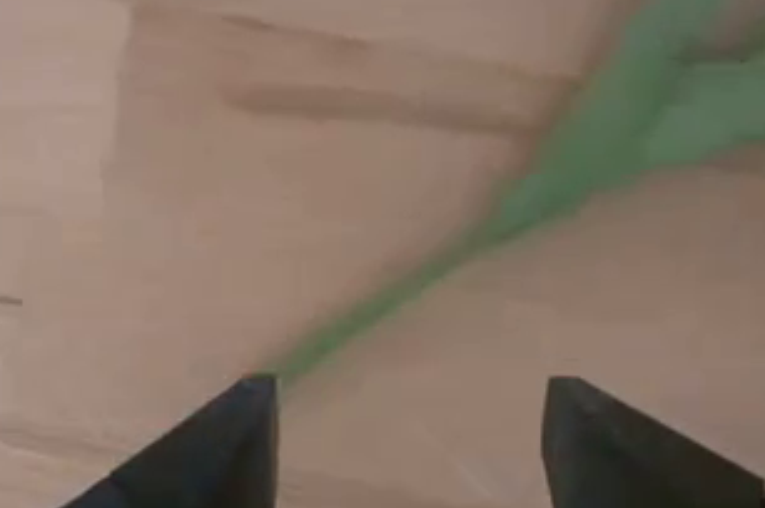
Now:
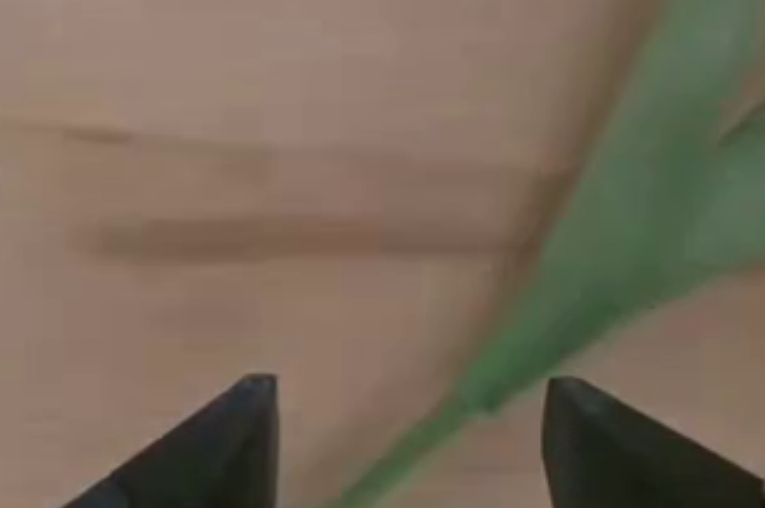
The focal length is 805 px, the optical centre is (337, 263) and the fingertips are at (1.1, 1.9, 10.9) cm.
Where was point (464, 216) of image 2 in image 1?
[498, 104]
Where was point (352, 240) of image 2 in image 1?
[413, 114]
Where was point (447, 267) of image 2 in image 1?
[478, 141]
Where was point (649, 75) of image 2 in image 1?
[650, 13]
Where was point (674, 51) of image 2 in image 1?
out of view
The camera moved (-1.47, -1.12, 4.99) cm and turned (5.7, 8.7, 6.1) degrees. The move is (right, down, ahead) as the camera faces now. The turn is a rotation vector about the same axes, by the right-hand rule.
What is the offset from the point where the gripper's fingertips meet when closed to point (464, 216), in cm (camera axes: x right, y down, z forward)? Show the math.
Same point in image 1: (498, 104)
Lens distortion: small
With the camera's turn undone = (498, 104) rotated by (-5.7, -8.7, -6.1) degrees = (359, 179)
Shift in x = 359 − 464 = -105 px
Pixels from centre = 359 − 337 = 22 px
Depth = (focal length × move right − pixels from centre × move ahead) / shift = (805 × (-1.47) − 22 × 4.99) / (-105) = (-1183.35 − 109.78) / (-105) = -1293.13 / (-105) = 12.3 cm
Right of the camera = (x − centre x) × depth / focal length = (464 − 337) × 12.3 / 805 = 1.9 cm
Down from the camera = (y − centre y) × depth / focal length = (216 − 263) × 12.3 / 805 = -0.7 cm
Offset = (right, down, depth) − fingertips = (1.9, -0.7, 12.3) − (1.1, 1.9, 10.9) = (0.8, -2.6, 1.4) cm
Between the fingers? no
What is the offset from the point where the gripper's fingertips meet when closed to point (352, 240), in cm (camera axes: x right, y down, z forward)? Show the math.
Same point in image 1: (413, 114)
Lens distortion: small
With the camera's turn undone = (413, 114) rotated by (-5.7, -8.7, -6.1) degrees = (279, 195)
Shift in x = 279 − 352 = -73 px
Pixels from centre = 279 − 337 = -58 px
Depth = (focal length × move right − pixels from centre × move ahead) / shift = (805 × (-1.47) − (-58) × 4.99) / (-73) = (-1183.35 − (-289.42)) / (-73) = -893.93 / (-73) = 12.2 cm
Right of the camera = (x − centre x) × depth / focal length = (352 − 337) × 12.2 / 805 = 0.2 cm
Down from the camera = (y − centre y) × depth / focal length = (240 − 263) × 12.2 / 805 = -0.3 cm
Offset = (right, down, depth) − fingertips = (0.2, -0.3, 12.2) − (1.1, 1.9, 10.9) = (-0.9, -2.2, 1.3) cm
Between the fingers? no
